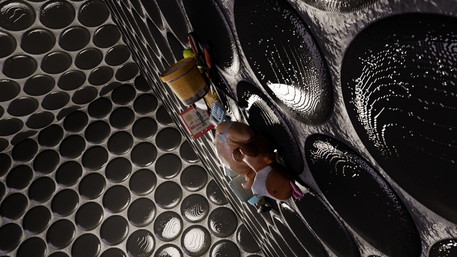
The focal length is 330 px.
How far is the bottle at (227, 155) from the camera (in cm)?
108.0
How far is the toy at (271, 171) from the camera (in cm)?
85.9
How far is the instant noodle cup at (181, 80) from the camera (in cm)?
99.2
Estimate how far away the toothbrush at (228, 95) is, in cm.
95.2
